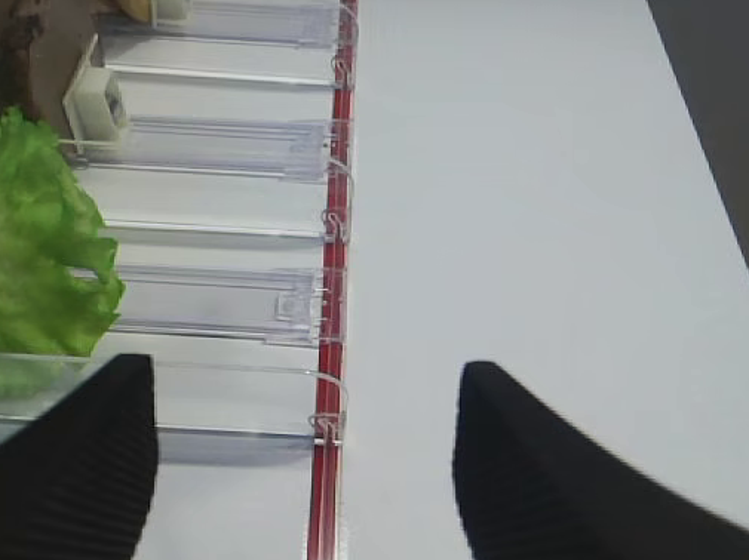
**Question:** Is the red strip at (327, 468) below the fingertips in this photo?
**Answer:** Yes.

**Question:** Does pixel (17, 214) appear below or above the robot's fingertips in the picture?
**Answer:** Above.

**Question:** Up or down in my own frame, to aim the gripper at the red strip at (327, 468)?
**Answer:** Down.

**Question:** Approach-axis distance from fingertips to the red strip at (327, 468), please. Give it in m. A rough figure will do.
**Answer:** 0.14 metres.

